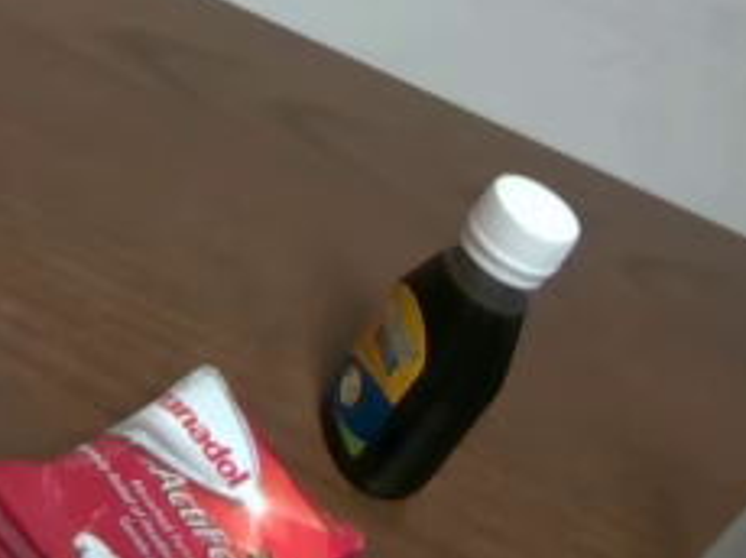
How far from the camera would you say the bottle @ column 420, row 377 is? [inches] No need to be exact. 13 in
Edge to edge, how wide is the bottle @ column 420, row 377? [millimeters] 41 mm
